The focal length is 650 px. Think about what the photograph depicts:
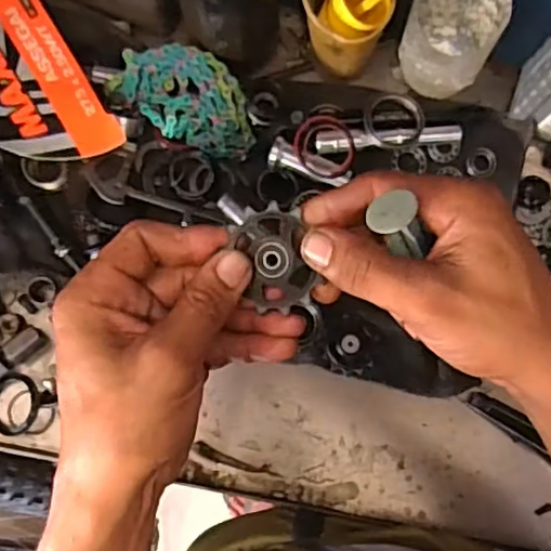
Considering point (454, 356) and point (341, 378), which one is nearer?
point (454, 356)

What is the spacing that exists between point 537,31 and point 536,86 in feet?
0.181

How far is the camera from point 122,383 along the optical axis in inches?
11.10

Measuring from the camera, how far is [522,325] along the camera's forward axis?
264mm

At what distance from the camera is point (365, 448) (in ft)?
1.751

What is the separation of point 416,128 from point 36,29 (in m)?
0.309

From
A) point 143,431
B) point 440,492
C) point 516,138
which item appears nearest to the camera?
point 143,431

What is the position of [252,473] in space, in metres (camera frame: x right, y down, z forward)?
(-0.019, 0.166, 0.528)

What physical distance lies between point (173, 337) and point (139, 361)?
0.018 metres

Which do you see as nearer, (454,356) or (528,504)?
(454,356)

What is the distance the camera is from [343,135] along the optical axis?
56.5 centimetres

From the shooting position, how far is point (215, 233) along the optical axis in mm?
320

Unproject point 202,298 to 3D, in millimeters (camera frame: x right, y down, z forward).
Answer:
(-32, 12, 302)

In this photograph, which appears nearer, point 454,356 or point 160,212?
point 454,356

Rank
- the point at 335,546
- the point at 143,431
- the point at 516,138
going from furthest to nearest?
the point at 516,138, the point at 335,546, the point at 143,431

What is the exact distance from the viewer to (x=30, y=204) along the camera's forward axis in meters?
0.565

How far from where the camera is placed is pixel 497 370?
27.9 centimetres

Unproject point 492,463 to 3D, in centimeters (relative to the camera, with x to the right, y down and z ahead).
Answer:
(19.1, 16.5, 53.6)

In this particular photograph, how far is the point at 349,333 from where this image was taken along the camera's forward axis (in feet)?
1.776

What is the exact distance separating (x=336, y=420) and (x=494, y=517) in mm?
167

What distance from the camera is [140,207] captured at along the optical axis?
564 millimetres

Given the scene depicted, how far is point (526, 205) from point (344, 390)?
236 millimetres
